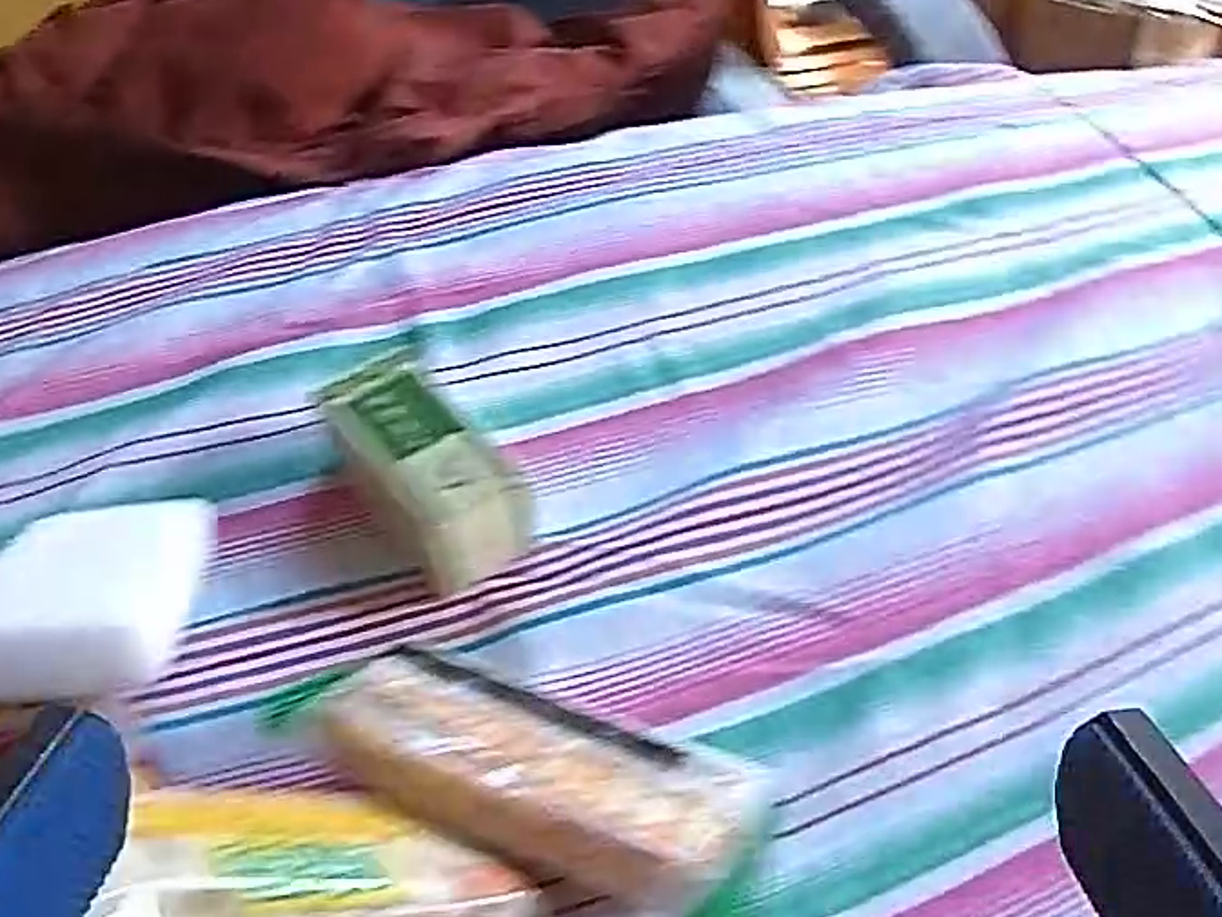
Operator: Which border of the image, right or left, is nearer to the yellow packet located at (305, 888)?
Robot: left
Operator: Panning a tight window horizontally from the yellow packet located at (305, 888) toward the orange wrapped bar: is that a pan to the left or right?
Robot: right
Operator: With col = 1 - int(2 * x / width), which index would the white sponge get, column 1 or column 0?
Robot: column 1
Operator: Because of the white sponge, which side of the frame is the risky lane, right or left?
Robot: left
Operator: If the photo is trimmed a little at a time from the top, which of the orange wrapped bar or the white sponge gets cut off first?
Robot: the white sponge
Operator: Pulling the small green box located at (423, 485) toward the side edge of the photo it's farthest from: right or left?
Robot: right
